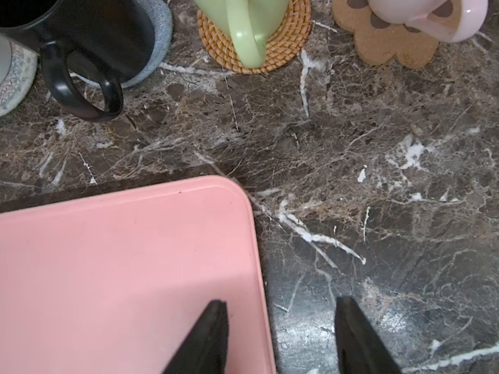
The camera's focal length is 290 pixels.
the rattan coaster at 286,42 side-to-side offset: 3 millimetres right.
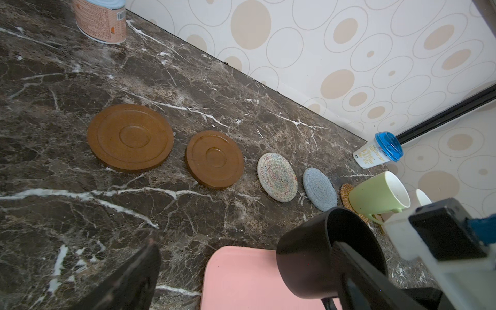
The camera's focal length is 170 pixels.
the black cup at 303,246 side-to-side offset: 66 millimetres right.
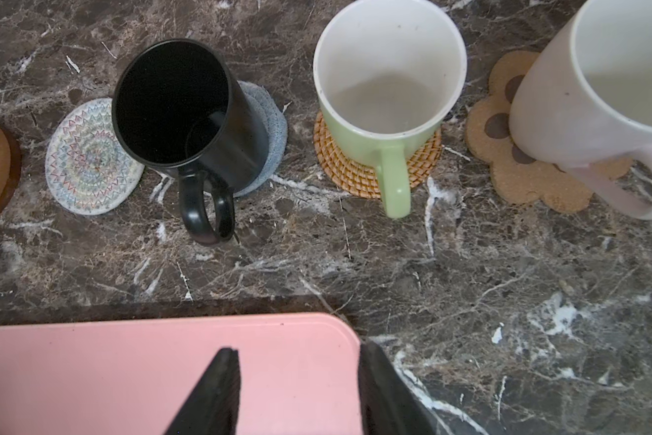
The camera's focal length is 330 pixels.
the rattan coaster at 351,175 side-to-side offset: 42 millimetres right.
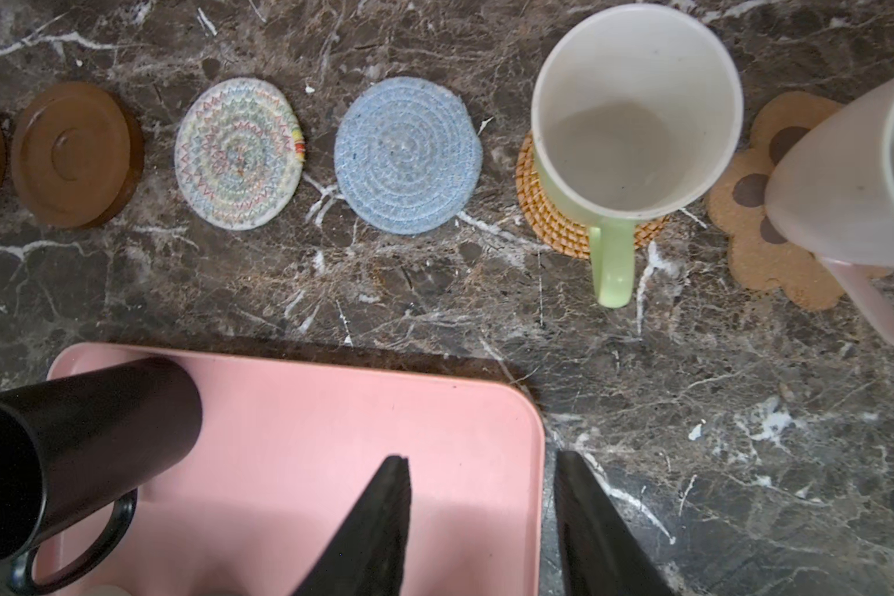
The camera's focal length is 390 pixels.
the tan rattan coaster at 562,234 side-to-side offset: 53 millimetres right.
